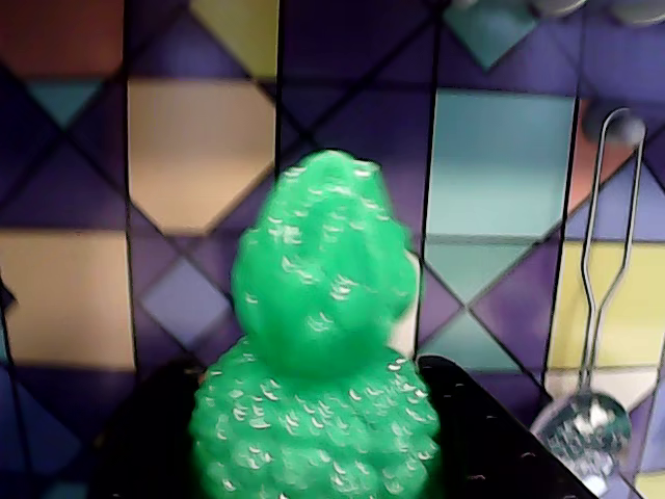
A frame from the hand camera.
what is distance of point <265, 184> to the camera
0.238 m.
